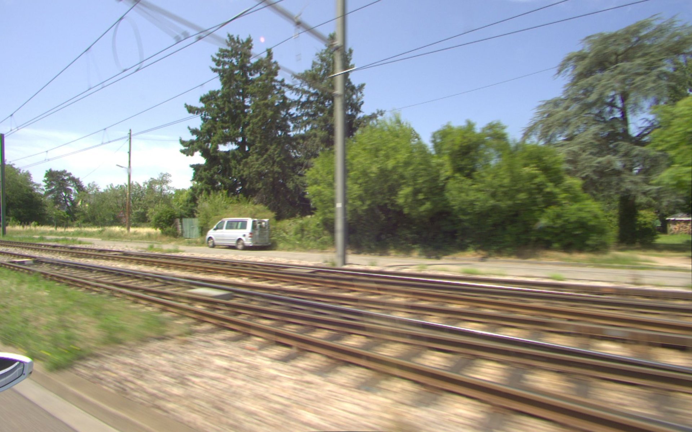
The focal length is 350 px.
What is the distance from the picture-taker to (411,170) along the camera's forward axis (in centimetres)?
1675

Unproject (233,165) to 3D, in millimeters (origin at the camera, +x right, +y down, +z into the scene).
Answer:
(-10965, -5345, 34303)

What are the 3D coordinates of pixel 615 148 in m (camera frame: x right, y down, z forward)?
(17.46, -4.64, 22.97)

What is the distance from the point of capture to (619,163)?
2306 centimetres

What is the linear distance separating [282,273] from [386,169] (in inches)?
362

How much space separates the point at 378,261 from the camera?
15.0 m

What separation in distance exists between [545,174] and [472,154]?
10.4ft

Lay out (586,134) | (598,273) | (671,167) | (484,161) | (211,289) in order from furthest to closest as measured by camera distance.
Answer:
(586,134), (671,167), (484,161), (598,273), (211,289)

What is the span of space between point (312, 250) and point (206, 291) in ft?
44.2

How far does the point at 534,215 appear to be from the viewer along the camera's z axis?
1509 centimetres

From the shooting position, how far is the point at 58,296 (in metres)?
6.18

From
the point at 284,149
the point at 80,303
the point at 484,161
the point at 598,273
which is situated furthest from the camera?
the point at 284,149

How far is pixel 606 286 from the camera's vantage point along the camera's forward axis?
27.6ft

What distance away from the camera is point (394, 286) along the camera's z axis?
8613 mm

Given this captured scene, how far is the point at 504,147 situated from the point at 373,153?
6.17 m

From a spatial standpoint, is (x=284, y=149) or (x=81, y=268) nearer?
(x=81, y=268)

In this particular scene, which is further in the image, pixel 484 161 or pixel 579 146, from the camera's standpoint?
pixel 579 146

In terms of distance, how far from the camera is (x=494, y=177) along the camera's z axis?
15.4 metres

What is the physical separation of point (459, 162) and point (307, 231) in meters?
10.5

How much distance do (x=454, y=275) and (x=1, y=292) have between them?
10.3 metres

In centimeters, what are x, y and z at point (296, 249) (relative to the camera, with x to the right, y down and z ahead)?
(-307, 159, 2173)

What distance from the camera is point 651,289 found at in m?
8.02

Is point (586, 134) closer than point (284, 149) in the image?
Yes
